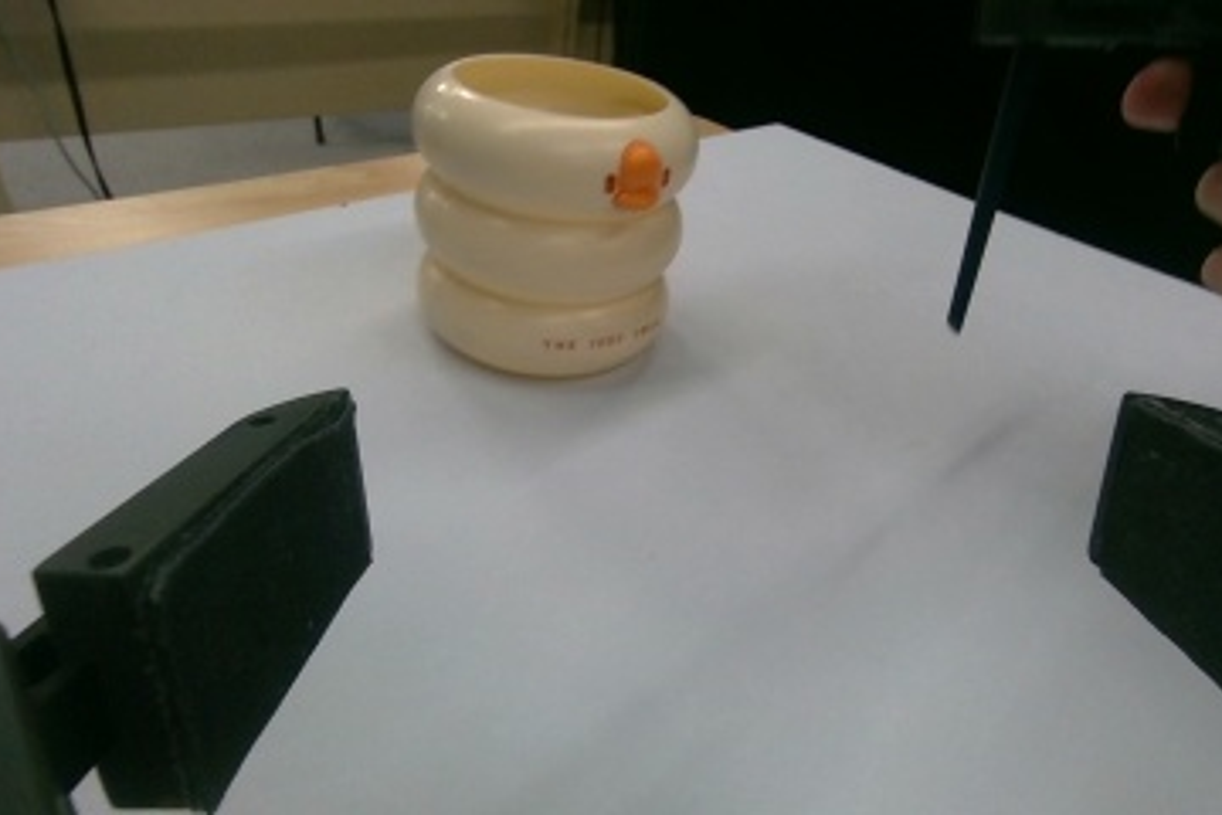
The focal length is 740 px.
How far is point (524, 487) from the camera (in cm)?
24.2
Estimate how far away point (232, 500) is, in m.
0.067
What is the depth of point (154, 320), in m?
0.283
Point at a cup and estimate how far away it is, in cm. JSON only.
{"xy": [548, 212], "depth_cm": 24.5}
